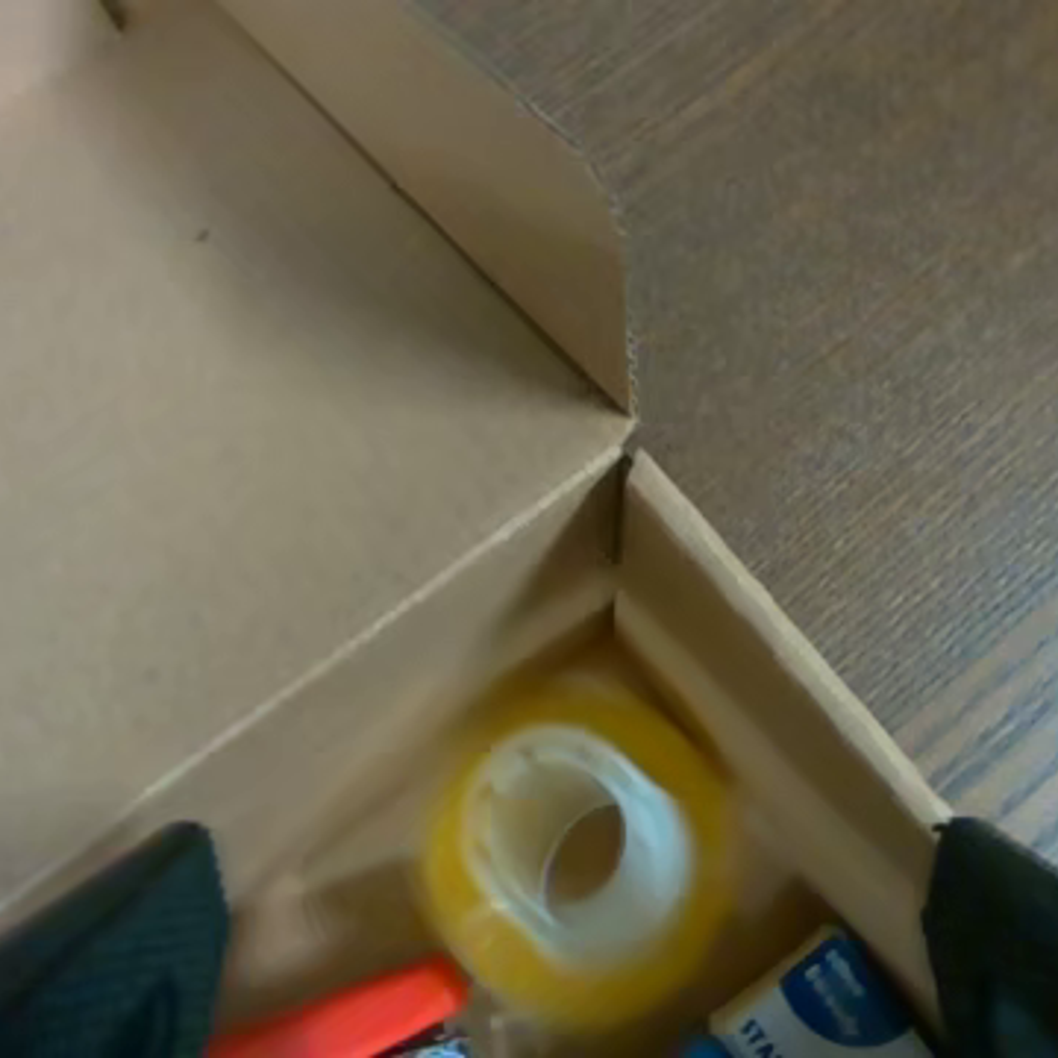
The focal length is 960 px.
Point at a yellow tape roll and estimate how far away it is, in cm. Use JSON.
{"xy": [589, 956], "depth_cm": 18.6}
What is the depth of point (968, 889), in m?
0.09
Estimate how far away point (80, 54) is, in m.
0.17
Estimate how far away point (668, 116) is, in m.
0.25
